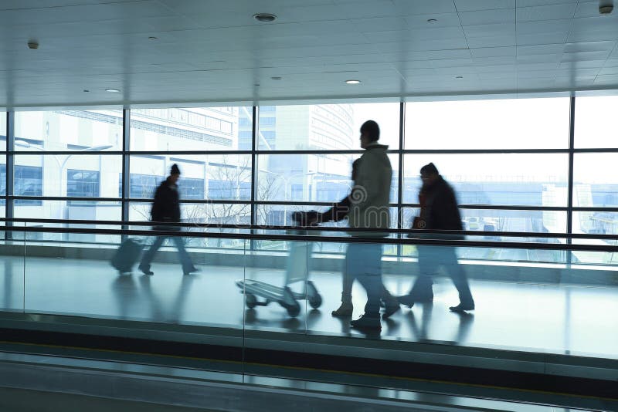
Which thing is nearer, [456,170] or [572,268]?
[572,268]

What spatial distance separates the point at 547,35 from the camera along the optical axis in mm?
6094

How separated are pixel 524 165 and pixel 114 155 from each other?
7.96m

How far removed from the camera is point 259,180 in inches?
445

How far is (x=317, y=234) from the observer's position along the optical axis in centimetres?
440

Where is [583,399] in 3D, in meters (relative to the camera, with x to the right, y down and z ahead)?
(1.61, 1.13, 3.47)

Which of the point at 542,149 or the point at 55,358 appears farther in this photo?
the point at 542,149

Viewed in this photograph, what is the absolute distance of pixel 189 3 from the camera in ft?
17.6

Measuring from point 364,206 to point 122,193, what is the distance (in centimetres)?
852

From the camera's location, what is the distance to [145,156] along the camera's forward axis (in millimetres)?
12102

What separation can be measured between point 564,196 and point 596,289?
6752 mm

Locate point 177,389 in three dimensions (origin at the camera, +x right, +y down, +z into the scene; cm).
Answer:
(-83, 116, 375)

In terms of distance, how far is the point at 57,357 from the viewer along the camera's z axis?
420cm

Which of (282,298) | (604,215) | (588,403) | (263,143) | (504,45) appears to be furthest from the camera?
(263,143)

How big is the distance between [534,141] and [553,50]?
10.9 ft

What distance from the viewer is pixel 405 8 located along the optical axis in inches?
211

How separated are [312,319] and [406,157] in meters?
6.80

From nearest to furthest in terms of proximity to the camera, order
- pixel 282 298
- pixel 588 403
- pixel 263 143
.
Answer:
1. pixel 588 403
2. pixel 282 298
3. pixel 263 143

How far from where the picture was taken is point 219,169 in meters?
11.6

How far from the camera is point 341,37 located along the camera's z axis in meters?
6.34

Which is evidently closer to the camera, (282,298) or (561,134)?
(282,298)

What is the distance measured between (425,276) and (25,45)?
567cm

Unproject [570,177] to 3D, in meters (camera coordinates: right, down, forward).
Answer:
(4.26, -0.47, 9.67)
